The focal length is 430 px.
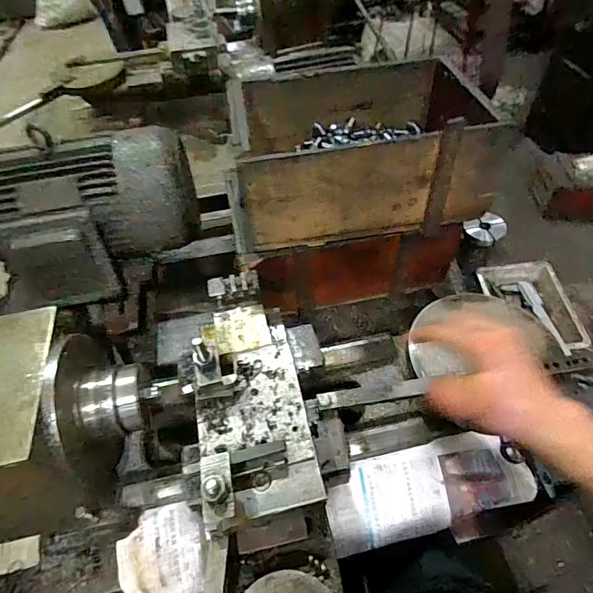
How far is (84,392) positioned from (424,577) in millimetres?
473

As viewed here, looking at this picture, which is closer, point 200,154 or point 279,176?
point 279,176

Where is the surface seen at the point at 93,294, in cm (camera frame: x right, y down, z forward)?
(-29.4, -0.3, 61.6)

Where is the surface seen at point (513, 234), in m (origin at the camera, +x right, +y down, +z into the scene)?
(1.067, -0.305, 2.090)

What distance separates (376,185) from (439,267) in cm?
23.7

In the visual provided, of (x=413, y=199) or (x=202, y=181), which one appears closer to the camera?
(x=413, y=199)

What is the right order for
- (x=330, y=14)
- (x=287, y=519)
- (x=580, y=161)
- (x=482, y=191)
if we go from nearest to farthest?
(x=287, y=519) → (x=482, y=191) → (x=330, y=14) → (x=580, y=161)

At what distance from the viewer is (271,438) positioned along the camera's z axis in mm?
431

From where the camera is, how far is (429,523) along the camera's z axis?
0.550 m

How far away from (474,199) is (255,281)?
0.334 m

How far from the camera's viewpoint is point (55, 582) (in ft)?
1.791

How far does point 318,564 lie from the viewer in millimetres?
404

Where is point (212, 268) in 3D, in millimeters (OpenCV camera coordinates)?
(-280, -93, 1417)

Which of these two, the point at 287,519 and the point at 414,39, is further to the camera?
the point at 414,39

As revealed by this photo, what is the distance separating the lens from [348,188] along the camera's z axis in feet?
1.823

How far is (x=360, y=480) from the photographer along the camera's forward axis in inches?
21.86

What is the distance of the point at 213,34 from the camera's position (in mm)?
1057

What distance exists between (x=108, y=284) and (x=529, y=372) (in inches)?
21.15

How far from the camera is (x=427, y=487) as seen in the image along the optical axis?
0.558m

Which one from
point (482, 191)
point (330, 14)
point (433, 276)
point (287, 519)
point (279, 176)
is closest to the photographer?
point (287, 519)

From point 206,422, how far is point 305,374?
0.157 meters

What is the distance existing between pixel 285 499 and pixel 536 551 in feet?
3.474

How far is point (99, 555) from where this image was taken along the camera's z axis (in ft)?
1.826
